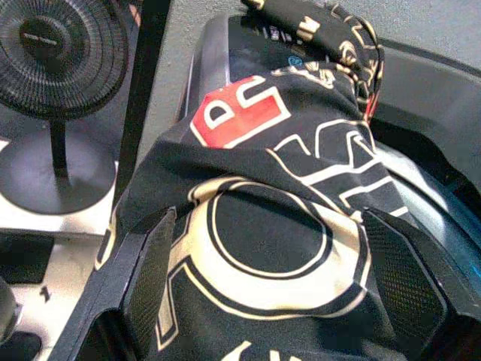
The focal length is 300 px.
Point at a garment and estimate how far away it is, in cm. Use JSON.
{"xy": [269, 173], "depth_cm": 13.8}
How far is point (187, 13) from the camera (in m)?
0.461
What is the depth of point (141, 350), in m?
0.073
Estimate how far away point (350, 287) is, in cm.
11.3
